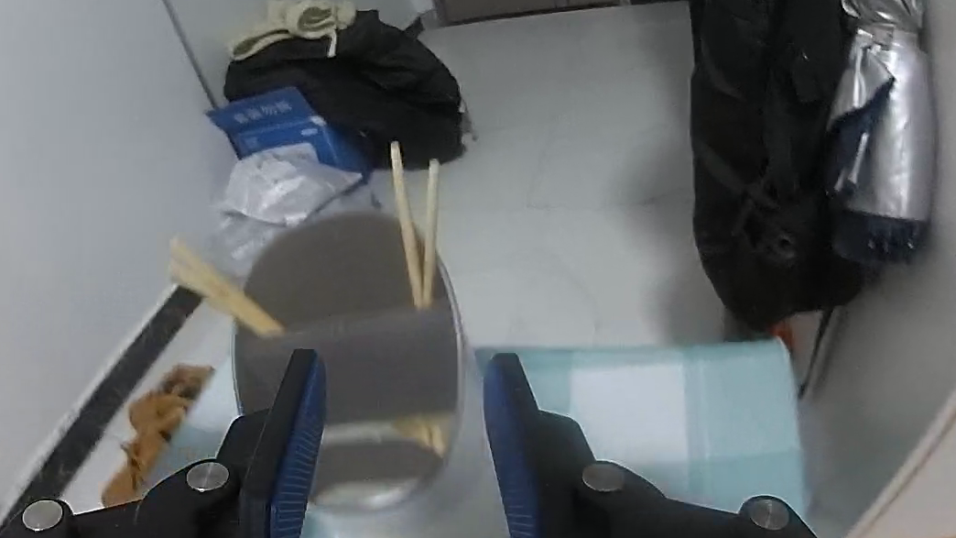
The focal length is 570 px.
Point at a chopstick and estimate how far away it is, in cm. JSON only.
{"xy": [190, 271], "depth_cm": 24.7}
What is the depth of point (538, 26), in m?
2.217
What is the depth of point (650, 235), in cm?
104.5
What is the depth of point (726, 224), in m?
0.424
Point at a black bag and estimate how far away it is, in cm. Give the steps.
Location: (383, 89)
Edge pixels: (273, 43), (461, 123)
Apparent size = √((461 − 273)² + (123 − 43)²) = 204 px
Real size ≈ 52.2 cm
Distance = focal length × real size ÷ apparent size = 570 × 52.2 ÷ 204 = 145.9 cm
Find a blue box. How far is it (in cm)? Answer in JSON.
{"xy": [277, 118], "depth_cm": 133.4}
